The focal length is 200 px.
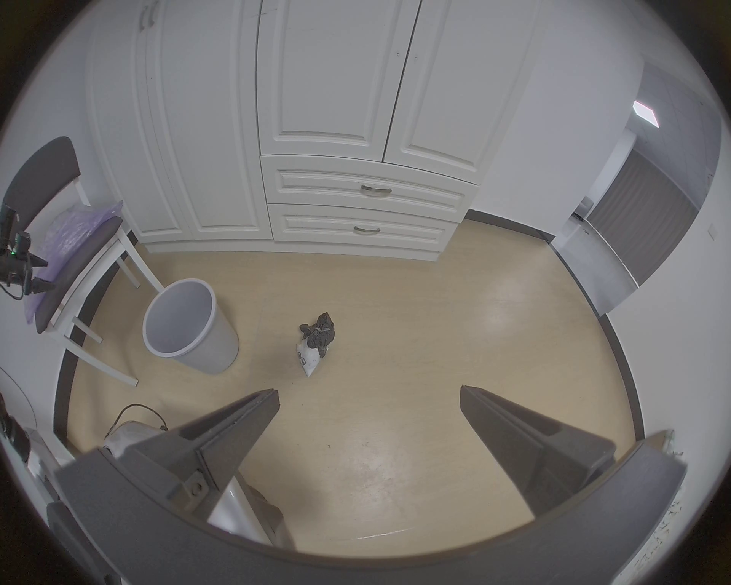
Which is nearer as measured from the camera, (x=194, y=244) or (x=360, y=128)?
(x=360, y=128)

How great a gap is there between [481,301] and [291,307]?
889mm

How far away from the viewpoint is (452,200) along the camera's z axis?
704mm

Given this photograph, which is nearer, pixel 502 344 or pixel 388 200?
pixel 388 200

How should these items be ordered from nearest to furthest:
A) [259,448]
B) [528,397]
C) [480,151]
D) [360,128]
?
[259,448]
[360,128]
[480,151]
[528,397]

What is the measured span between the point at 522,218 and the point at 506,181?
47.8 cm

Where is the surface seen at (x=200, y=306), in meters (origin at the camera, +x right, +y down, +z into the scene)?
(-0.521, 0.042, 0.503)

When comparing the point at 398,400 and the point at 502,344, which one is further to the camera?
the point at 502,344

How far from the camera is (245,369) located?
55.1 cm

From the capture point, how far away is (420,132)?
50.1 cm

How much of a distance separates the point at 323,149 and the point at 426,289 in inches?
27.50

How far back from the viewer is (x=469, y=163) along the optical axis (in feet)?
1.905

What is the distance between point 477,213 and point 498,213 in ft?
0.734

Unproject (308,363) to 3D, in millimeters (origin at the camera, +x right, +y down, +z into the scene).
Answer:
(-172, 210, 563)

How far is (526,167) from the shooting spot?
1.032 m

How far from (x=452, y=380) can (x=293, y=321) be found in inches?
24.39

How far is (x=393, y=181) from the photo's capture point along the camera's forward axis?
0.637 m

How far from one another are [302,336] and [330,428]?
1.032ft

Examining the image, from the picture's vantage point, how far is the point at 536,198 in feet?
4.071

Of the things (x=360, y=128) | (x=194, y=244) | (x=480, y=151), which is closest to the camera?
(x=360, y=128)

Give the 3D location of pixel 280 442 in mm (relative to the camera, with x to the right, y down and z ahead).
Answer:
(-244, 425, 449)

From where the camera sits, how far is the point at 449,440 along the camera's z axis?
0.518m

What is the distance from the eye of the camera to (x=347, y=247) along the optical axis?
0.891m
